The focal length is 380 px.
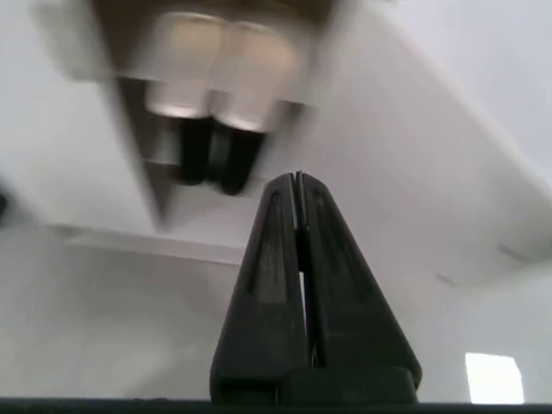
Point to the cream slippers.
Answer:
(214, 69)

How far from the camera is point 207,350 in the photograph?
856 millimetres

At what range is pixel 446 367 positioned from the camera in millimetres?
907

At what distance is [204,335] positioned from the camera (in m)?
0.876

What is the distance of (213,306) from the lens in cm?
90.3
